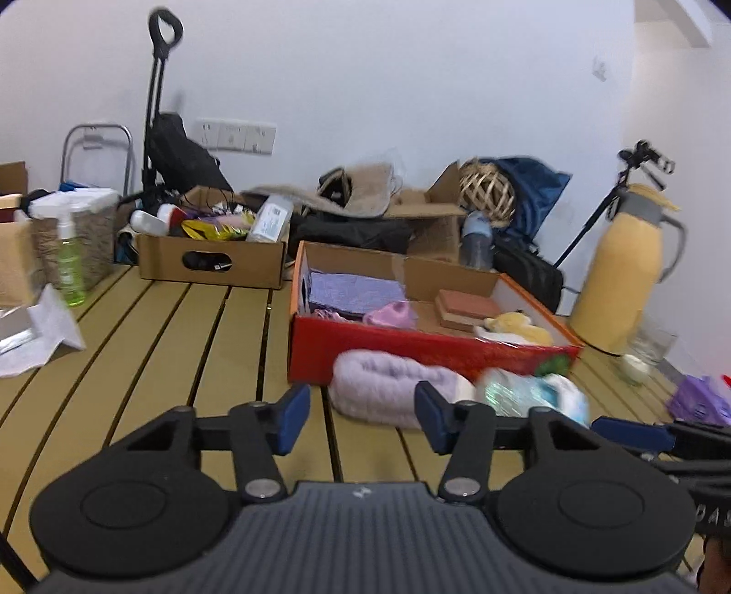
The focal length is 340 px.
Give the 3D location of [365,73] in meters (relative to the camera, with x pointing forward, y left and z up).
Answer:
(0.850, -0.005, 0.691)

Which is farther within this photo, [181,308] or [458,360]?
[181,308]

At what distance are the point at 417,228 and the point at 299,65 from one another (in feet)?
2.056

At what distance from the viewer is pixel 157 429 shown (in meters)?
0.077

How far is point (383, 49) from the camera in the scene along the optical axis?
82.0cm

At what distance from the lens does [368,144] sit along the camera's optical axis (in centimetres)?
95.7

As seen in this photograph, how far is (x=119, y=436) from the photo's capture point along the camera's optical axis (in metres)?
0.196

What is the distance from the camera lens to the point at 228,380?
29.0cm

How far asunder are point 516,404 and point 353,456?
0.472ft

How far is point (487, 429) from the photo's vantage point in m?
0.084

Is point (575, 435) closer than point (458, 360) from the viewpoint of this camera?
Yes

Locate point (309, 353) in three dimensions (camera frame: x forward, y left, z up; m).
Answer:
(0.285, 0.045, -0.041)

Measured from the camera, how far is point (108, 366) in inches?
10.08

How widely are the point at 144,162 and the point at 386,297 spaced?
661 mm

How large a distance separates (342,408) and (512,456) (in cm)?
16.1

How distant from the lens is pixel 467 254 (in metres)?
0.720

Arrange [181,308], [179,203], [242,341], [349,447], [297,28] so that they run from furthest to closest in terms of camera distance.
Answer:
[297,28], [179,203], [181,308], [242,341], [349,447]

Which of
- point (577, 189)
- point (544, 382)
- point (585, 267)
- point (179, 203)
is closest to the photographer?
point (544, 382)

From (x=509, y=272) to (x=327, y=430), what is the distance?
54.3 cm

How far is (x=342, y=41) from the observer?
79.1 cm

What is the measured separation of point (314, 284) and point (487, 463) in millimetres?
381

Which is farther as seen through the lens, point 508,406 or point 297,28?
point 297,28

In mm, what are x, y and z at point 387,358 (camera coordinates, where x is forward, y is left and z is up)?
(267, -19, -42)
